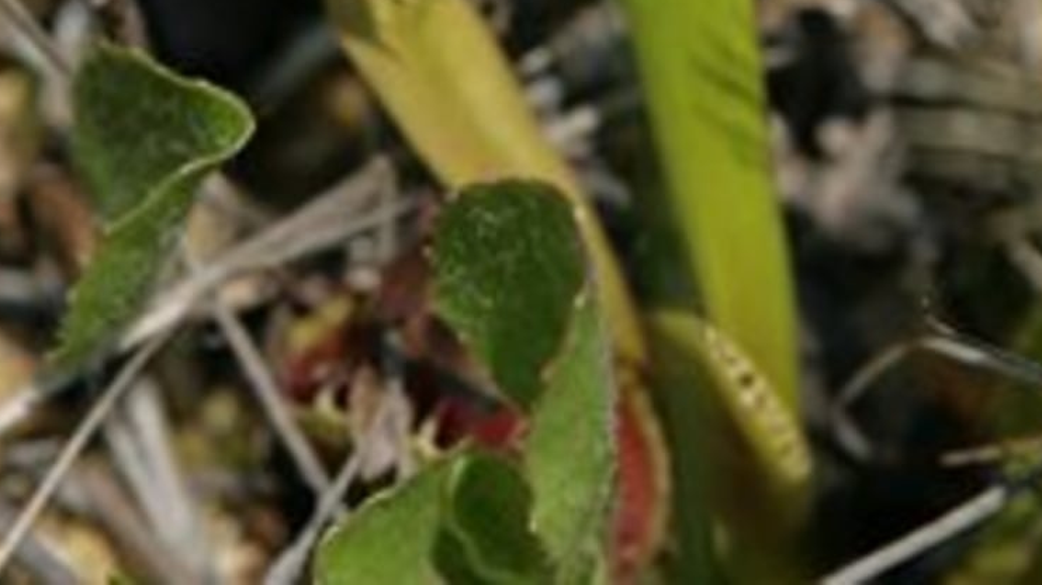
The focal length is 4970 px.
From where the picture was taken, the white twig @ 269,398 is about 275 millimeters away.
Between the white twig @ 269,398 and the green stalk @ 459,96, the distance is 23 millimeters.
The spot at pixel 1007,443 has a depth from the camera of 263 millimeters.
Looking through the camera, the green stalk @ 459,96 is about 263 millimeters away.
distance from the spot at pixel 390,251 to the spot at pixel 1007,443 is roughly 40 millimeters
The distance between the lens and the spot at pixel 506,153 is 265 millimeters.
The range from the camera to the spot at pixel 170,387 is 283 millimeters.
